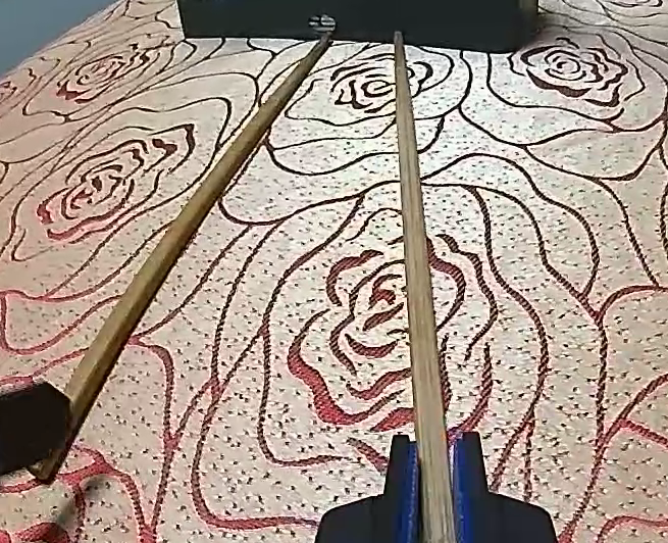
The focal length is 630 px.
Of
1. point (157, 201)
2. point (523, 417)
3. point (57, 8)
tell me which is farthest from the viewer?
point (57, 8)

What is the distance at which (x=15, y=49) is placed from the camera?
0.75 metres

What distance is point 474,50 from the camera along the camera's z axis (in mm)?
298

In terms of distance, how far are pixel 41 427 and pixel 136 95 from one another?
0.23 metres

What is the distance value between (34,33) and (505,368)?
33.80 inches

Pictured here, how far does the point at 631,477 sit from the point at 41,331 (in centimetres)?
17.2

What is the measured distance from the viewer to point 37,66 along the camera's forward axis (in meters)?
0.39

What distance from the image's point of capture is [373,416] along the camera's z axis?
144 mm

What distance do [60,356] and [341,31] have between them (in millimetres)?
231

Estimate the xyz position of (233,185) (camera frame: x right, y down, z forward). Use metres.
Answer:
(-0.037, -0.031, 0.227)

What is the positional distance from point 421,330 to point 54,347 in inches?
4.32

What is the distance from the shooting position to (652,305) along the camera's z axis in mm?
156

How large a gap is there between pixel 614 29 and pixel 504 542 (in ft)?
1.04

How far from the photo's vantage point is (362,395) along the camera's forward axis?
149mm

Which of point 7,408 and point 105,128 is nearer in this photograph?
point 7,408

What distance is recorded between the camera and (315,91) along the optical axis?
0.28 metres

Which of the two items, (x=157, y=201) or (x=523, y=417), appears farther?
(x=157, y=201)

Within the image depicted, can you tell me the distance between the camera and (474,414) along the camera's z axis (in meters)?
0.14

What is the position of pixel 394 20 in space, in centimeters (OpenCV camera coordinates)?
(2.8, -13.0, 30.7)

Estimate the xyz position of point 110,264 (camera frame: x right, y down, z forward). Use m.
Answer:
(-0.076, -0.003, 0.203)

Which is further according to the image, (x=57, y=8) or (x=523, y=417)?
(x=57, y=8)

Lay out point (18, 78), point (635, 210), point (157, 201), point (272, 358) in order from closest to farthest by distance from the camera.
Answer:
point (272, 358) < point (635, 210) < point (157, 201) < point (18, 78)

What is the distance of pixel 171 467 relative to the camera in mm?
141
